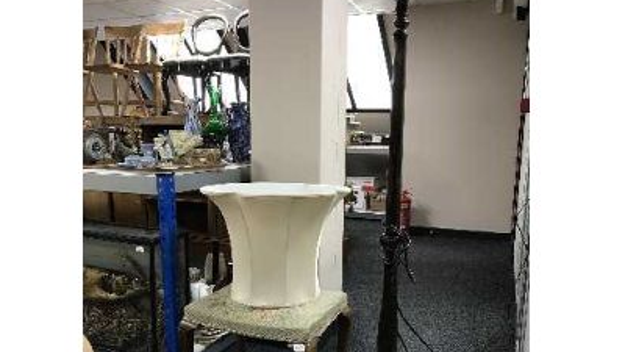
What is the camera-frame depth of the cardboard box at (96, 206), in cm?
269.5
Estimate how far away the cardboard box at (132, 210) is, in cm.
263.9
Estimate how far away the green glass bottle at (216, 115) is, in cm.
281.8
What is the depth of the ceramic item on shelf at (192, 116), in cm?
266.4
